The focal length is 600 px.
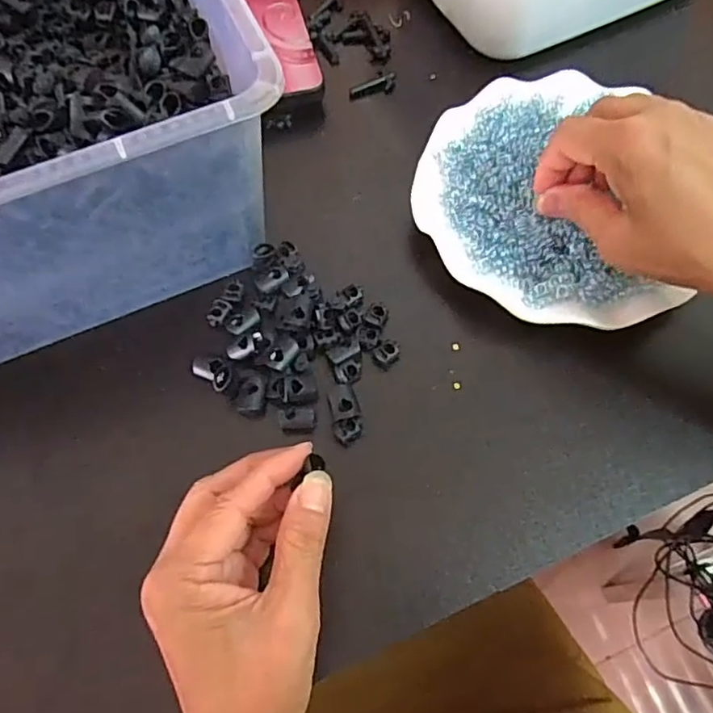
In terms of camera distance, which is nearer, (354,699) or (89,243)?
(89,243)

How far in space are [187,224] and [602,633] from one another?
919 millimetres

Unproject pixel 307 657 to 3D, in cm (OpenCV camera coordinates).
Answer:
(-2.0, 12.1, 24.4)

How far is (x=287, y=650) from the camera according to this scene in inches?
9.40

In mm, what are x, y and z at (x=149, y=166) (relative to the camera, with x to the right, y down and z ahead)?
(-91, -84, 265)

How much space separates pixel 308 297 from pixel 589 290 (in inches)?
6.33

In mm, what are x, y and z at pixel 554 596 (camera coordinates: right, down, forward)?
(315, 380, 957)

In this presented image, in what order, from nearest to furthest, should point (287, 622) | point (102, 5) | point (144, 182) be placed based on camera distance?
1. point (287, 622)
2. point (144, 182)
3. point (102, 5)

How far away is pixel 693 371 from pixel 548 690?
0.271m

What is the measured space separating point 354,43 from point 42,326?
29.9 centimetres

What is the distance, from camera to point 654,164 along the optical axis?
265mm

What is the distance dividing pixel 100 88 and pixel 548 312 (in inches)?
10.34

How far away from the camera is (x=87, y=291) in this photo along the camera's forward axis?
32.5cm

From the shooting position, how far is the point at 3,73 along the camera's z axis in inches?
12.19

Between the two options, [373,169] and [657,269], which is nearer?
[657,269]

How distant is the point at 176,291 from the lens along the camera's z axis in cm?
36.2

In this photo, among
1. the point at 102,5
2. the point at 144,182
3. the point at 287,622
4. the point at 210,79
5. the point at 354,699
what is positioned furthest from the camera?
the point at 354,699

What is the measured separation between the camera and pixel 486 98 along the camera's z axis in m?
0.393

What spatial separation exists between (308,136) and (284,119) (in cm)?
1.9

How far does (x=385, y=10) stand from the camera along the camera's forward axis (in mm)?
461

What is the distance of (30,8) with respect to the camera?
1.125 feet

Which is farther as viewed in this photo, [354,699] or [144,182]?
[354,699]

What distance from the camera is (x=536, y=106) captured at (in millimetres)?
393
